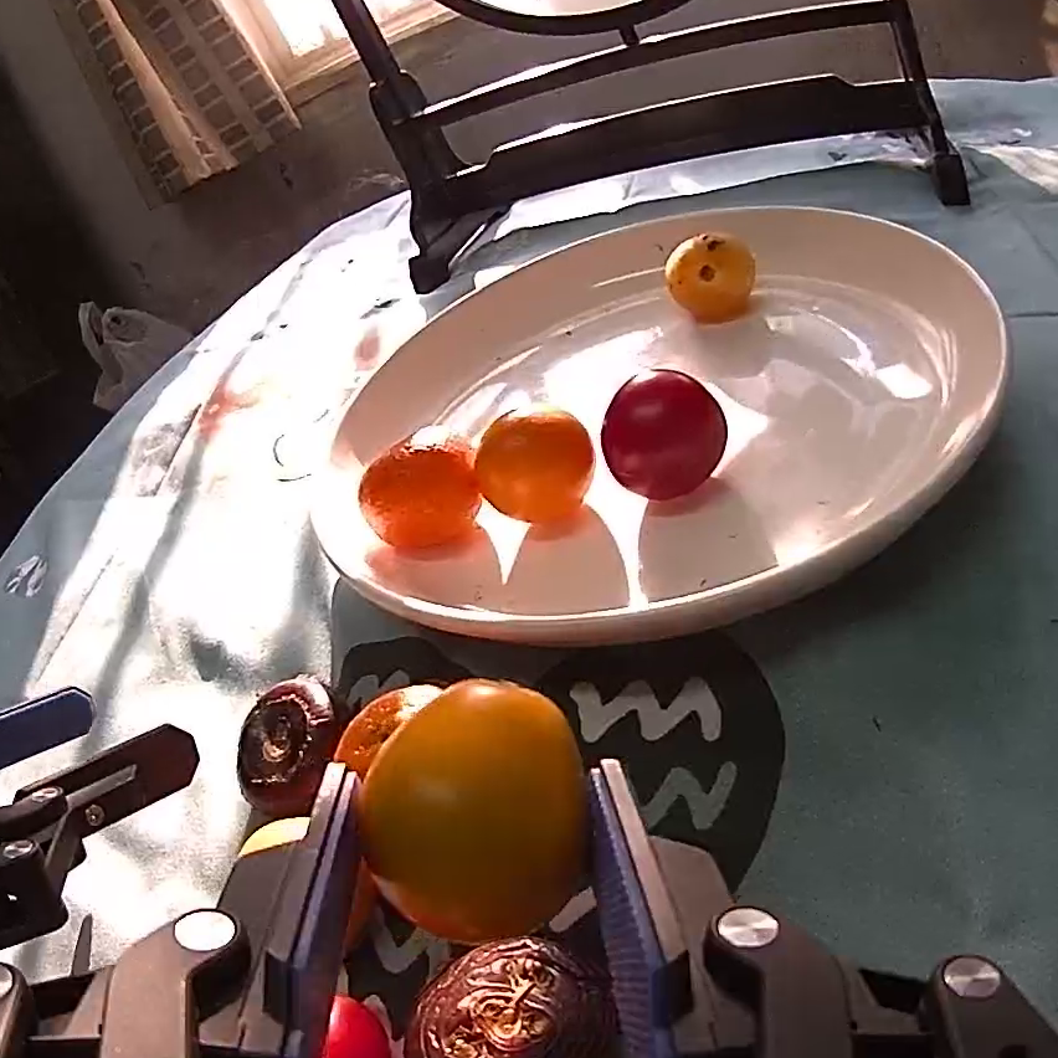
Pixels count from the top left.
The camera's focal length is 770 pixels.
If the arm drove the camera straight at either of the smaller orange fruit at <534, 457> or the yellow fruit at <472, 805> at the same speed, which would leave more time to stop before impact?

The smaller orange fruit

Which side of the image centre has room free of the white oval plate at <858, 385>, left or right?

Left

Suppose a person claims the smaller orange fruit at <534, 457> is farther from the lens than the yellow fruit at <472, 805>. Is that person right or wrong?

Right

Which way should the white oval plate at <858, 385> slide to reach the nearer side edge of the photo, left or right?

Right

